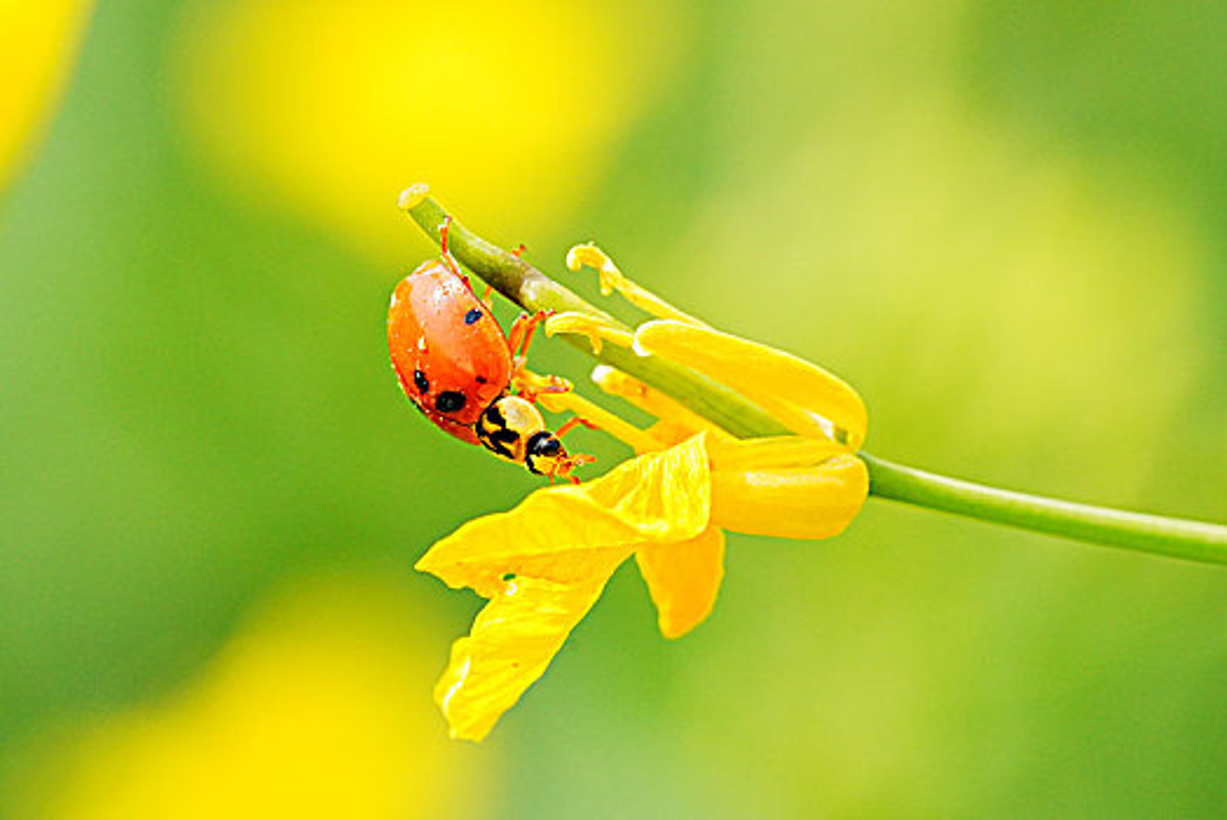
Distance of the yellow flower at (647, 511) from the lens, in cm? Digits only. 7.3
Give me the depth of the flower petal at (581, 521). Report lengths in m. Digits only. 0.073
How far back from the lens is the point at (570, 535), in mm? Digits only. 74
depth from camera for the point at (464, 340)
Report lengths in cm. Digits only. 8.8
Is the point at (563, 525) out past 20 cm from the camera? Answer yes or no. no
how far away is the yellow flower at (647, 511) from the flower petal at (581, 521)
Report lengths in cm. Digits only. 0.2
